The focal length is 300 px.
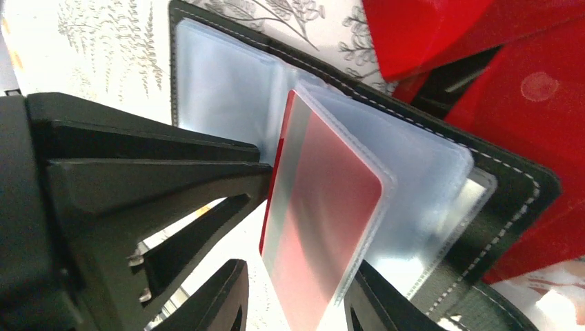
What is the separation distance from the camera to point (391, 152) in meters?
0.09

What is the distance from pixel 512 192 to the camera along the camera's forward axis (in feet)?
0.24

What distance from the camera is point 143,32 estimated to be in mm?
169

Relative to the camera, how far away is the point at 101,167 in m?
0.07

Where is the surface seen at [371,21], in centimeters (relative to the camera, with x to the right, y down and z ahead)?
(2.3, -4.4, 8.7)

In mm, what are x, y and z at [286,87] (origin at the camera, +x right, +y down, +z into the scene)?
(-3, -30, 111)

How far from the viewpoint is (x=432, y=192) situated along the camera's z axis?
85 mm

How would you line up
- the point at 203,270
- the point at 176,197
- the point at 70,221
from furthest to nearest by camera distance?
the point at 203,270 > the point at 176,197 > the point at 70,221

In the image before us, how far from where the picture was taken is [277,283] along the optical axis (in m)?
0.13

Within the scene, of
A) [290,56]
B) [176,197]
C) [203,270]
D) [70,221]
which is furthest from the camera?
[203,270]

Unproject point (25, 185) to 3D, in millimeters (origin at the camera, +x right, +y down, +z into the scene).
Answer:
(-58, 4, 63)

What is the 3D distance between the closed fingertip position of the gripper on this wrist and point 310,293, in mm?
16

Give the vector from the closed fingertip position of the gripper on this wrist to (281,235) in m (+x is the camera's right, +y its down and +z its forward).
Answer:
(-0.007, -0.007, 0.024)

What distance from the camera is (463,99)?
0.260 ft

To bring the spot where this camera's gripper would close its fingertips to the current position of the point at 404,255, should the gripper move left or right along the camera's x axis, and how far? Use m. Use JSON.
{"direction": "right", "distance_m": 0.035}

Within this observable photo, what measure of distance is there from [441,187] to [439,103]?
2.4cm

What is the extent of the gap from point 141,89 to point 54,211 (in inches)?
6.02

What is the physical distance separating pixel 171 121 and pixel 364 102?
0.13 meters

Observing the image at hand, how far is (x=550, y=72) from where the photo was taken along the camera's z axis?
0.07 m

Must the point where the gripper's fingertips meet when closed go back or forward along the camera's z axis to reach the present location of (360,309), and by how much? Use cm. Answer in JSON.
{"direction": "back", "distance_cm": 1.7}

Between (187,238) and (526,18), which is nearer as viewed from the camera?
(526,18)

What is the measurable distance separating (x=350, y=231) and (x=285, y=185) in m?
0.04

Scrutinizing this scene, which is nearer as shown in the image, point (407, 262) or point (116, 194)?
point (116, 194)

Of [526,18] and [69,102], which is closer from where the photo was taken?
[526,18]

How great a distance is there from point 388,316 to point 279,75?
8.7cm

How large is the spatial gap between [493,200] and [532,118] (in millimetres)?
22

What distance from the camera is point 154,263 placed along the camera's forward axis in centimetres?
10.8
